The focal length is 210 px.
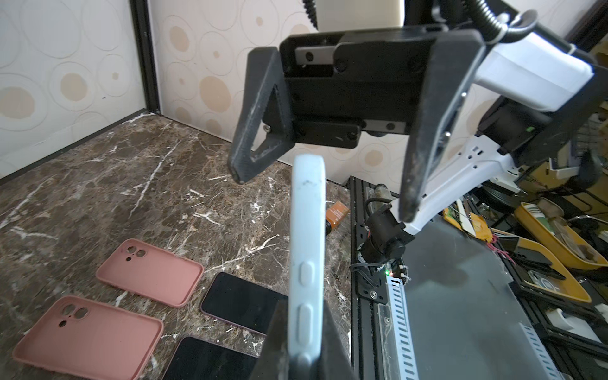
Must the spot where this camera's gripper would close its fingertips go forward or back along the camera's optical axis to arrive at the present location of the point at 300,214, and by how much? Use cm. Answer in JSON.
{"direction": "back", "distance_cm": 2.8}

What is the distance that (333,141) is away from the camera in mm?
159

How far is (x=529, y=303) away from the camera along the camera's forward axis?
0.598 meters

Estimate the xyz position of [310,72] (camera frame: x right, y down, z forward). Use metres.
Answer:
(0.006, -0.071, 0.138)

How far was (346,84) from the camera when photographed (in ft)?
0.434

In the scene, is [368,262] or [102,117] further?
[102,117]

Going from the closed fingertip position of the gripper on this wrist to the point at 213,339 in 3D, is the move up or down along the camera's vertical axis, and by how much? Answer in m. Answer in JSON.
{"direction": "down", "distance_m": 0.169}

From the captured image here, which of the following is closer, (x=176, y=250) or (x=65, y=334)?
(x=65, y=334)

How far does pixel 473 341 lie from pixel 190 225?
65.8 cm

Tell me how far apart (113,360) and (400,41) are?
0.450m

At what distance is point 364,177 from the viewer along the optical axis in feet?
2.521

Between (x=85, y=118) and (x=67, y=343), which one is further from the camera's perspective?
(x=85, y=118)

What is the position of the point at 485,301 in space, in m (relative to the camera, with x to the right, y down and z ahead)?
(0.479, 0.271, 0.552)

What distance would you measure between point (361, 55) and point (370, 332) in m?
0.453

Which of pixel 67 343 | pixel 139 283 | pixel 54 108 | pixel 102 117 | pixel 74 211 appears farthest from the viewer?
pixel 102 117

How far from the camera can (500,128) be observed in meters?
0.335

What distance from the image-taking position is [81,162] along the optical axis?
48.0cm

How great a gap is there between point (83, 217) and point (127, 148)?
0.698ft

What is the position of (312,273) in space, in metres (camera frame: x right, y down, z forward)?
(0.003, 0.024, 0.065)

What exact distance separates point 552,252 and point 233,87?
5.101 ft

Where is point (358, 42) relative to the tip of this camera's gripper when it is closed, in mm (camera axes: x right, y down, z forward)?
(32, -125, 20)

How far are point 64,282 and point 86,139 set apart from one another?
376 millimetres

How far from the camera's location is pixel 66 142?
1.686 ft

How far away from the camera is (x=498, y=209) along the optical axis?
4.436 ft

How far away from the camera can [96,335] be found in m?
0.296

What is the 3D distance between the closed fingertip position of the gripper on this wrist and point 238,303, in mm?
329

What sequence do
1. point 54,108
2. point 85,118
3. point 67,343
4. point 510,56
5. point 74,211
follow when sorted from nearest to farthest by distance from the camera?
1. point 510,56
2. point 67,343
3. point 74,211
4. point 54,108
5. point 85,118
